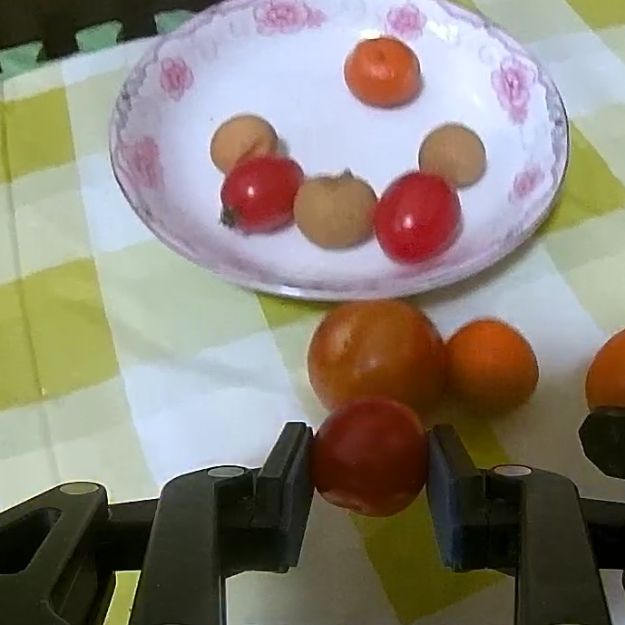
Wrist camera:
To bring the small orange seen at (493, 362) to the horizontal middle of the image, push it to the left.
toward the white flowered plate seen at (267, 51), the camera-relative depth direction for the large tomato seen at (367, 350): farther
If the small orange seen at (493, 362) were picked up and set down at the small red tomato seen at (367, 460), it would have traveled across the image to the left.
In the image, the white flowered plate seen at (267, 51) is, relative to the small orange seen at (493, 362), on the left.
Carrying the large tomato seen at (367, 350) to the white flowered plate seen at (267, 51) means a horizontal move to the left in the frame.
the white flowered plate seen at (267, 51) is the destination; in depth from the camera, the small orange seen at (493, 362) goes farther
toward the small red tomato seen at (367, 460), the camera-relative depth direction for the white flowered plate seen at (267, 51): closer
